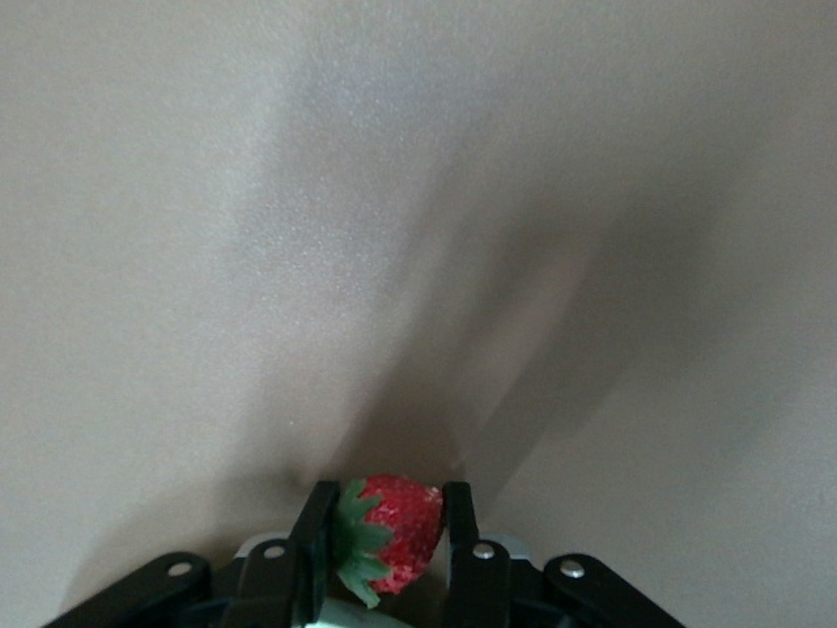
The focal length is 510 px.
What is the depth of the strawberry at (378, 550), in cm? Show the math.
Physical span ≈ 3.4 cm
Endpoints: (363, 600), (402, 478)
Span in pixels = sqrt((402 - 363)^2 + (600 - 478)^2) = 128 px
Distance = focal length * physical span / span in pixels = 510 * 3.4 / 128 = 13.5 cm
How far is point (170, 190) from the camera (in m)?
0.13
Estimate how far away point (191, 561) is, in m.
0.11
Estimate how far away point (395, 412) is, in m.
0.15
